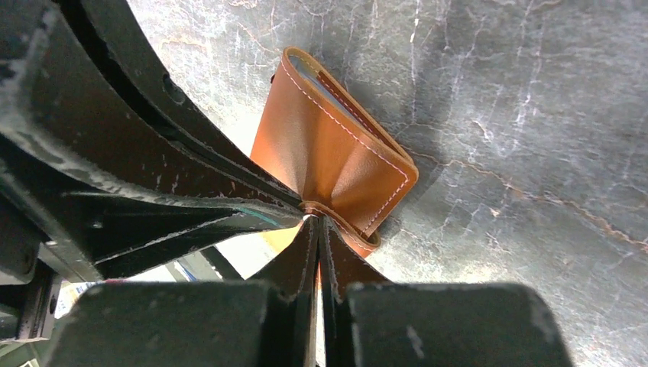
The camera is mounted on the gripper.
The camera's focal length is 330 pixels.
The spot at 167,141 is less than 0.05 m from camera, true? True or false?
False
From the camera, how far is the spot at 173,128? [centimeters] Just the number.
8.9
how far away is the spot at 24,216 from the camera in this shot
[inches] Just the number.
2.6
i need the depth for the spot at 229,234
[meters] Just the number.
0.138
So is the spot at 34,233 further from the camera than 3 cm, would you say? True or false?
True
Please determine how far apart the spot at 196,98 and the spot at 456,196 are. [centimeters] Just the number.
18.1
